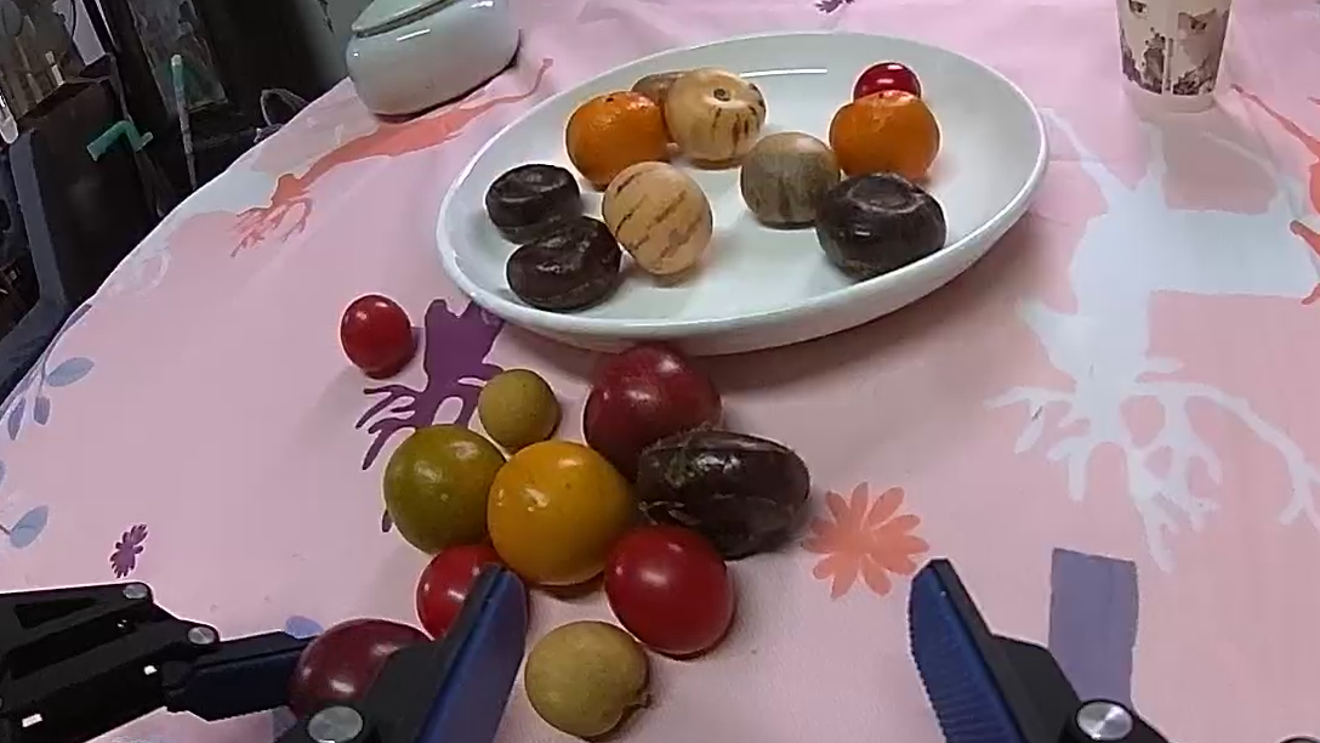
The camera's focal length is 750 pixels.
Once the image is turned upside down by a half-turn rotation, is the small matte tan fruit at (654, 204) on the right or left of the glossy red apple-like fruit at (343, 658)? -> Left
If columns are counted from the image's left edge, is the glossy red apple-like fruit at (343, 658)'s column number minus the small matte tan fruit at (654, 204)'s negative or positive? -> Negative
